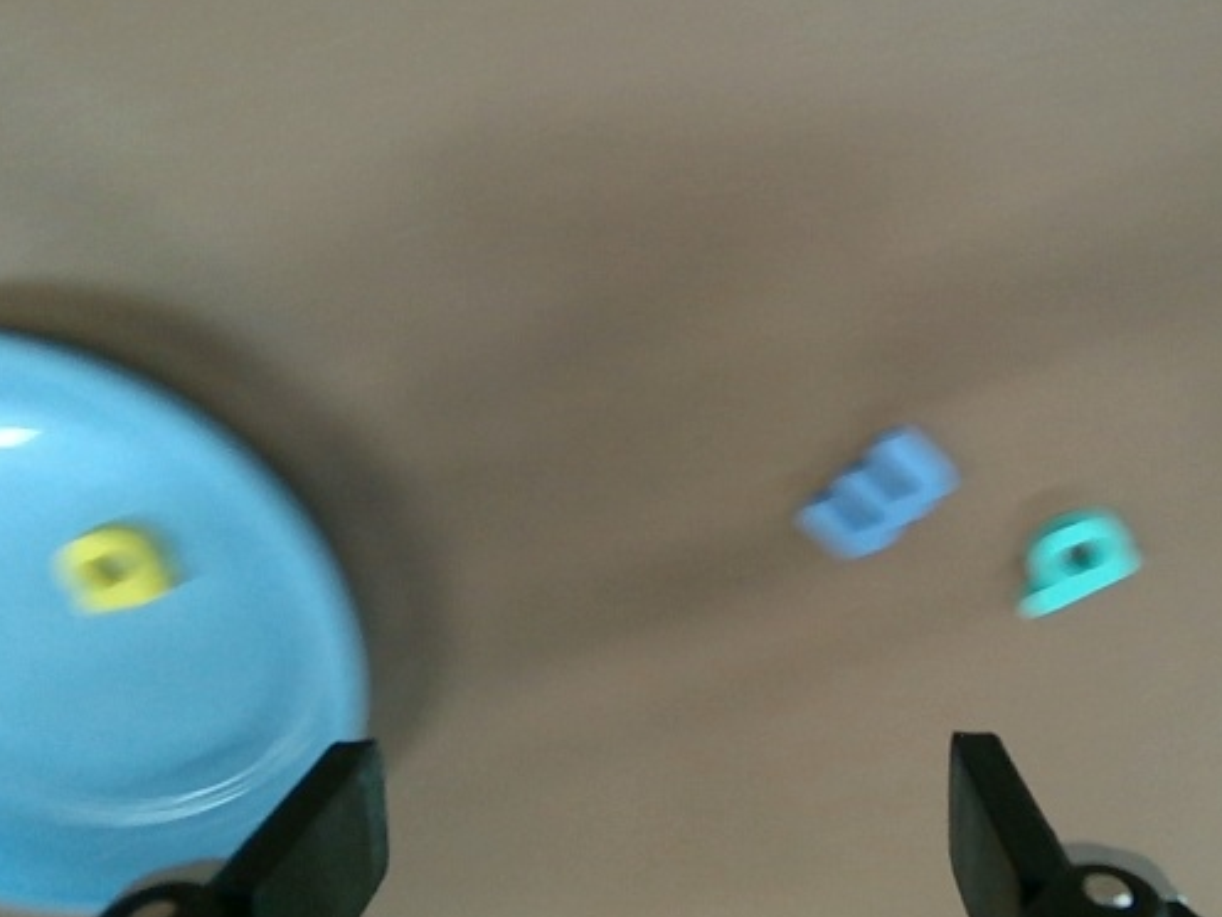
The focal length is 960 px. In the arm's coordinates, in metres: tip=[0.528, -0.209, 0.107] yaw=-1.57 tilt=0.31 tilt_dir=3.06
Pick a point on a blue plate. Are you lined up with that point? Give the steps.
Blue plate: pixel (151, 647)
Going straight down, the gripper lands at: (705, 456)
Gap right in the picture ≈ -0.172 m
Gap up in the picture ≈ -0.061 m
Picture right, in the arm's axes = (cos(yaw), sin(yaw)) = (cos(-1.57), sin(-1.57)) = (0.001, -1.000)
Picture up, in the arm's axes = (-sin(yaw), cos(yaw)) = (1.000, 0.001)
Move = gap right × picture right + gap up × picture up = -0.172 × (0.001, -1.000) + (-0.061) × (1.000, 0.001) = (-0.061, 0.172) m
Goal = tip + move = (0.528, -0.209) + (-0.061, 0.172) = (0.467, -0.037) m
Length of the move = √((-0.061)² + 0.172²) = 0.182 m
Lined up (within 0.02 m)? 0.182 ≥ 0.02, so no
